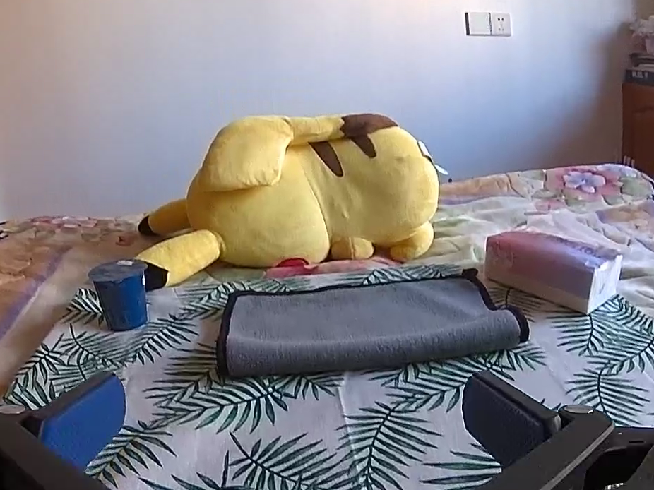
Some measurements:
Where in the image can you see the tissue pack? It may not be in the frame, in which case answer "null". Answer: 554,269
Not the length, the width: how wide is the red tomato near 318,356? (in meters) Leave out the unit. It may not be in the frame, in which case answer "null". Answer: null
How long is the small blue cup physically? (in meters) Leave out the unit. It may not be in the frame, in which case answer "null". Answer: 0.080
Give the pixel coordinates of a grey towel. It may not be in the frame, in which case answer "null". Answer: 367,327
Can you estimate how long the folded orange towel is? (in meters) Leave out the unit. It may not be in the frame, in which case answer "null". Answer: null
